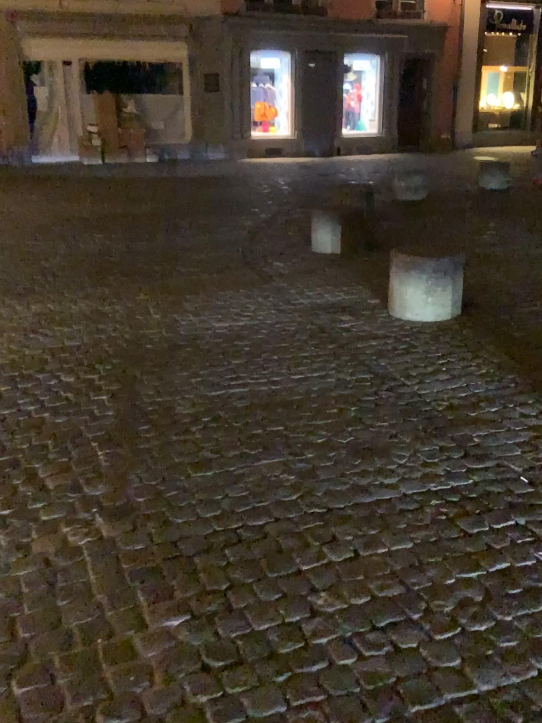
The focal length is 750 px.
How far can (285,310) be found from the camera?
16.3ft

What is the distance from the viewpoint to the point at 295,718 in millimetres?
1749

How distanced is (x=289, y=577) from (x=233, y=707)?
0.52 meters

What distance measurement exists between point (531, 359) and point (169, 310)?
7.57 feet

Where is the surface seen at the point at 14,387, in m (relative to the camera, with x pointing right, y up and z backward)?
(-1.27, -0.13, -3.73)

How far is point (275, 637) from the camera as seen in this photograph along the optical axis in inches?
79.0

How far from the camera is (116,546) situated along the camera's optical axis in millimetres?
2414

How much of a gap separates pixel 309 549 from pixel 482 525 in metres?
0.61

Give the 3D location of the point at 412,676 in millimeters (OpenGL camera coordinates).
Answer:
(351, -781, -1875)

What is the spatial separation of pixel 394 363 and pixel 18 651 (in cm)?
256

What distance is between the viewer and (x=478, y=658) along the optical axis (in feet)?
6.33

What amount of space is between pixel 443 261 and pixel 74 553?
3321 mm

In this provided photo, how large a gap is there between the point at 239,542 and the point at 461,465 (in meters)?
1.01

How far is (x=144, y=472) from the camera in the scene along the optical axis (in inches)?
113

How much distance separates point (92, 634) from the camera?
203 cm

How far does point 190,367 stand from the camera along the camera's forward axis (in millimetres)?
3962

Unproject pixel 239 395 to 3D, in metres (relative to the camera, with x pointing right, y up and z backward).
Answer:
(-0.15, -0.16, -3.60)

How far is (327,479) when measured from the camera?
283 centimetres
